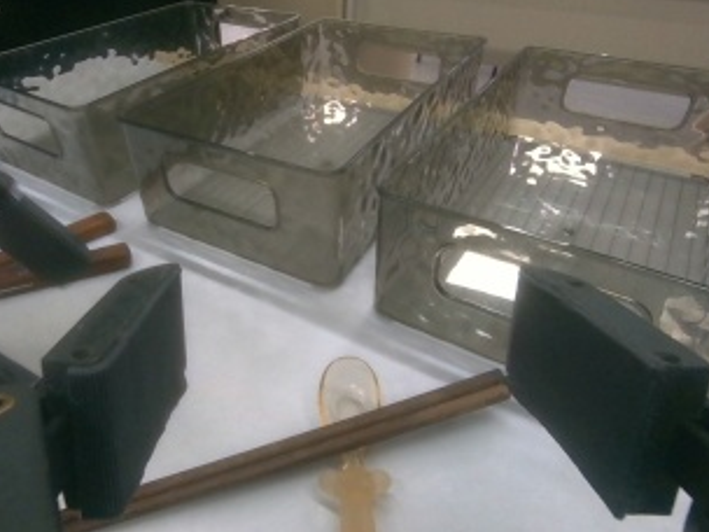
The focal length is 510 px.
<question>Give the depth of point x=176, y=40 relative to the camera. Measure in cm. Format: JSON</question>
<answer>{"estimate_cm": 53.5}</answer>
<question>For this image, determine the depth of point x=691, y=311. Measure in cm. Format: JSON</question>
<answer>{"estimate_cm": 19.4}</answer>
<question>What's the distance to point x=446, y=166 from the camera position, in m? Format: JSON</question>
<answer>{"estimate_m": 0.317}</answer>
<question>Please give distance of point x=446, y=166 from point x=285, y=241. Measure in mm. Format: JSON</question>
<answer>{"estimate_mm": 111}</answer>
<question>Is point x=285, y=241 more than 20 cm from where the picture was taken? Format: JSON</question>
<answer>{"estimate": true}</answer>
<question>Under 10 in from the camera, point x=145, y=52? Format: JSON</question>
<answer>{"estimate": false}</answer>
